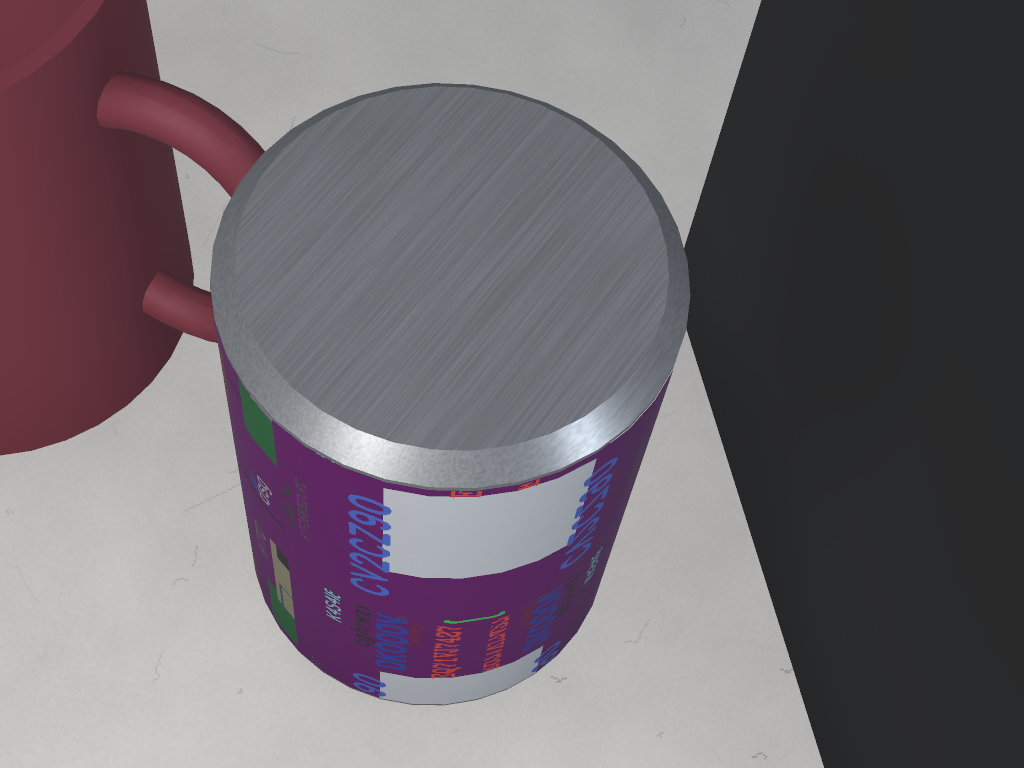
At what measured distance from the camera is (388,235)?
0.241 meters

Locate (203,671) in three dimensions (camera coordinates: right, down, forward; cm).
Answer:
(-6.2, 5.8, 31.9)

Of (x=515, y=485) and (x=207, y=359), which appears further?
(x=207, y=359)

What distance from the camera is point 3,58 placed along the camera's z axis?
0.350m

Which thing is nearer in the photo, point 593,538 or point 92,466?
point 593,538

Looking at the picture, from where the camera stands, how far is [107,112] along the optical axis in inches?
10.62

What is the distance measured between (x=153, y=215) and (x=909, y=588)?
0.161 meters

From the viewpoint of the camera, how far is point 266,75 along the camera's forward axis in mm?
394

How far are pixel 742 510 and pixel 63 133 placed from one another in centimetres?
16.5

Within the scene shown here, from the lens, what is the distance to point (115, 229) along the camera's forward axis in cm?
29.8

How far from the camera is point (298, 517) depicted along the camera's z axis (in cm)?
25.4

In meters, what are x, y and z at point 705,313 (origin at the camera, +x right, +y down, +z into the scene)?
(0.043, -0.016, 0.351)

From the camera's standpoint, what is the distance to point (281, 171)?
245 millimetres

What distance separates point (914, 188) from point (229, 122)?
0.114 metres

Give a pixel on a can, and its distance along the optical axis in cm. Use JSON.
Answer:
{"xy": [442, 379], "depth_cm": 23.0}

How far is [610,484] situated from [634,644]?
8.8 cm

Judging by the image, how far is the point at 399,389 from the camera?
22.9 cm

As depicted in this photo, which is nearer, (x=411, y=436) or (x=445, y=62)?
(x=411, y=436)
